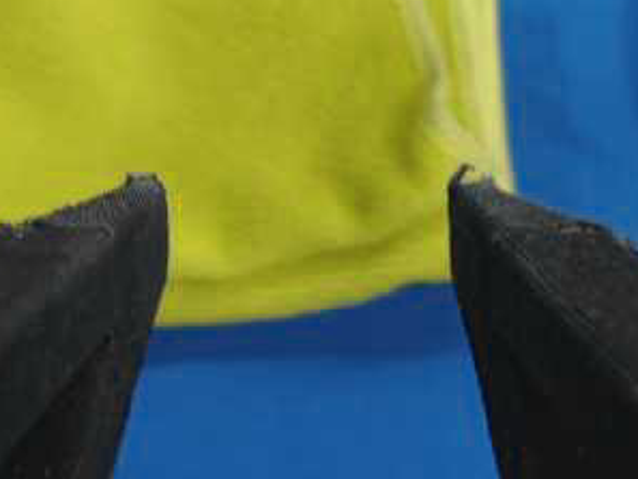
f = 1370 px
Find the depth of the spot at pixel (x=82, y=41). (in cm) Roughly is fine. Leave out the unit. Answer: 28
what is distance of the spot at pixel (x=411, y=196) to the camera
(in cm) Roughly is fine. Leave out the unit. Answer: 26
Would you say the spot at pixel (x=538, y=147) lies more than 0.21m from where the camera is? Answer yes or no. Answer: yes
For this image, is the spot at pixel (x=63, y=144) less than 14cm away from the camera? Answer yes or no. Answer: no
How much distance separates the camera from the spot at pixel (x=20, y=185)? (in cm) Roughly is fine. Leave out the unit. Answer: 28
